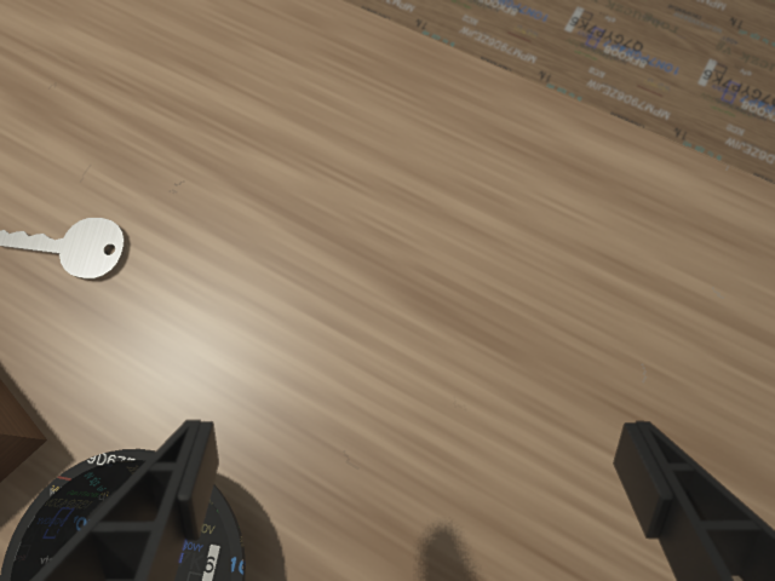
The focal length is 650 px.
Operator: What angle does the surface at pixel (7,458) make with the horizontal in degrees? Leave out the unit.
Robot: 90
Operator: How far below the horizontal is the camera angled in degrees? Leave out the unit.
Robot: 72
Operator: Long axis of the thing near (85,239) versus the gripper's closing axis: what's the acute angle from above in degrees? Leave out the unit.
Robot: 0
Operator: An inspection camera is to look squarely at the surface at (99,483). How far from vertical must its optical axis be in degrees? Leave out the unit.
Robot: 70
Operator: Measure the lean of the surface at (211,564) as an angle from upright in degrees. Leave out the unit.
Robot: 90
